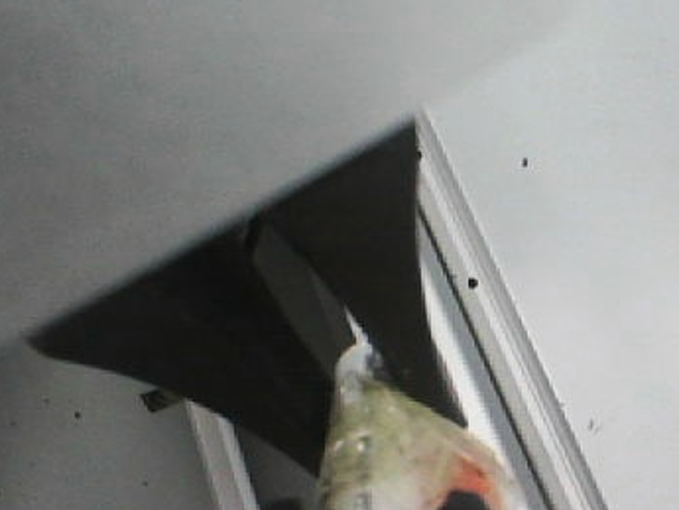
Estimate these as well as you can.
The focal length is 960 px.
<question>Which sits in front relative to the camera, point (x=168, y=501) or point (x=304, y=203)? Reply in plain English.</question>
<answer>Point (x=304, y=203) sits closer.</answer>
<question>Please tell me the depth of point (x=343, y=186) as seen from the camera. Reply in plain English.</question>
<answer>Point (x=343, y=186) sits about 14.6 cm away.</answer>
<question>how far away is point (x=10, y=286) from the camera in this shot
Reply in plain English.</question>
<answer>The camera is 6.9 cm from point (x=10, y=286).</answer>
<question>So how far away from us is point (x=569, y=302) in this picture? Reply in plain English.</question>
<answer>I'd estimate 26.3 cm.</answer>
